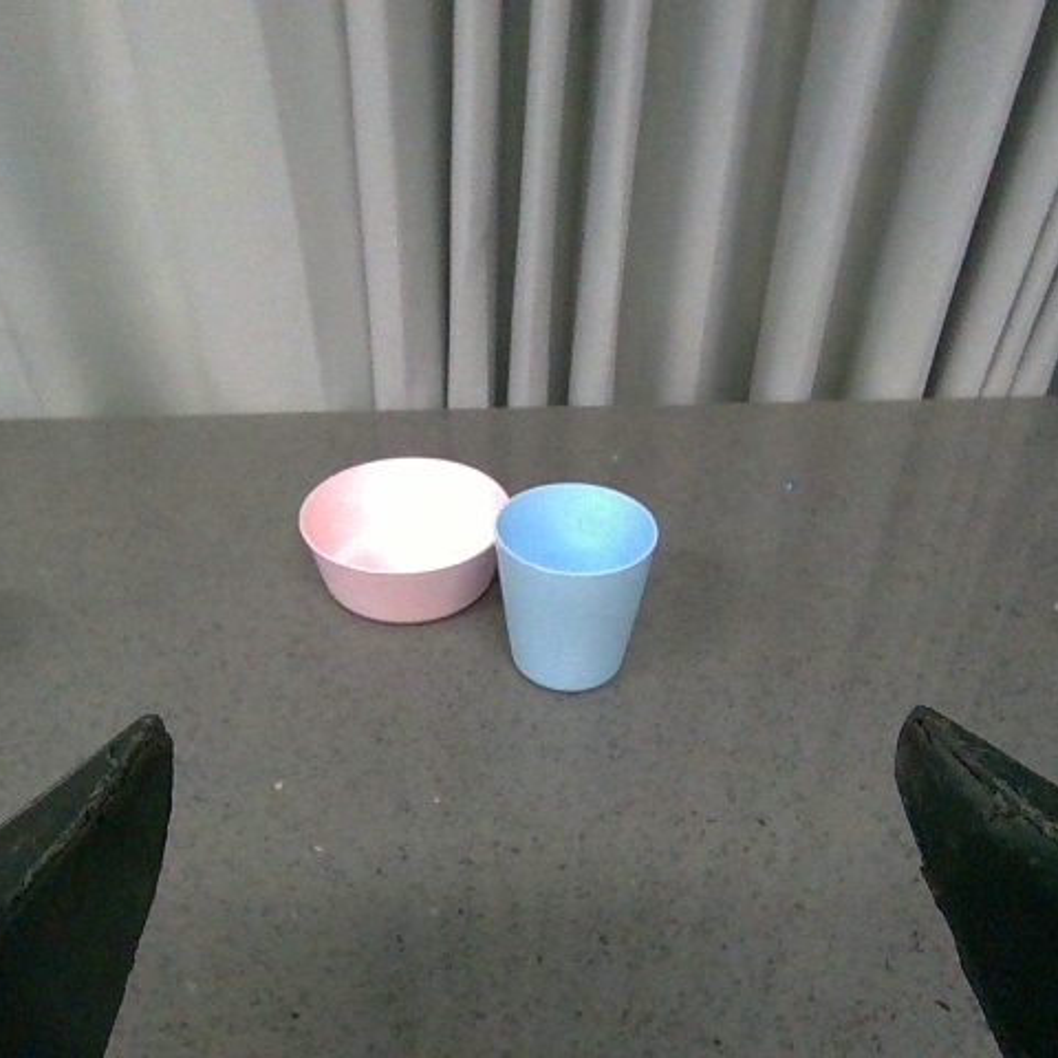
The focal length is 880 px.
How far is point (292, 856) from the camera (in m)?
0.36
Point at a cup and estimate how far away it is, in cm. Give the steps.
Position in the image: (578, 541)
Edges: (536, 683), (589, 484)
Size in the image = sqrt((589 - 536)^2 + (683 - 484)^2) = 206 px
Real size: about 10.3 cm
Depth = focal length * real size / size in the image = 880 * 10.3 / 206 = 44.0 cm
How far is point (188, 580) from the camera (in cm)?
52.5
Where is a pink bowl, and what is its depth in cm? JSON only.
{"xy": [397, 530], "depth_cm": 55.1}
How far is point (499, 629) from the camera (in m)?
0.48
